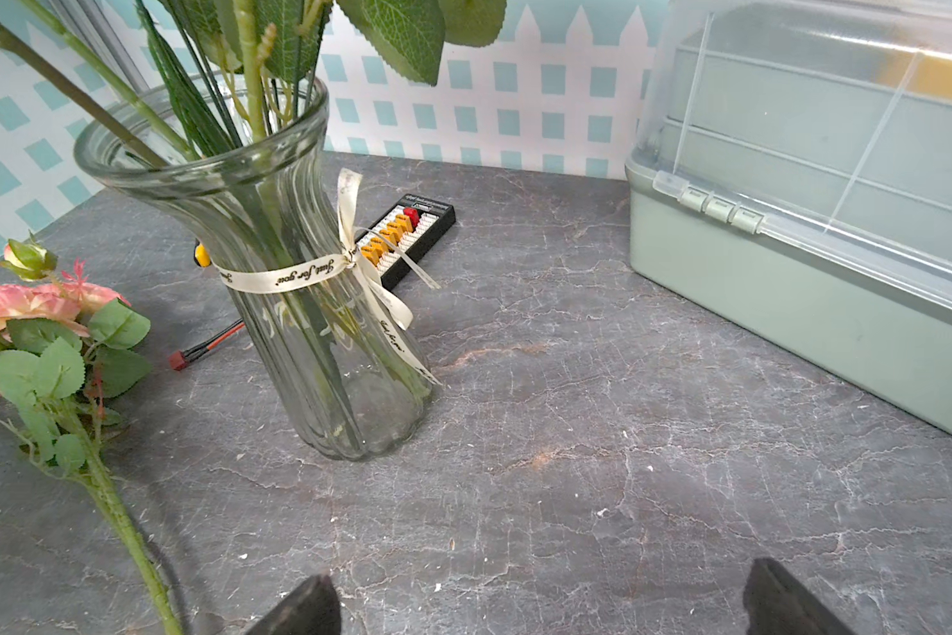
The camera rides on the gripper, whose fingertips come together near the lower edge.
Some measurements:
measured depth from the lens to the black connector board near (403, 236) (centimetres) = 46.5
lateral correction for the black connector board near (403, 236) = left
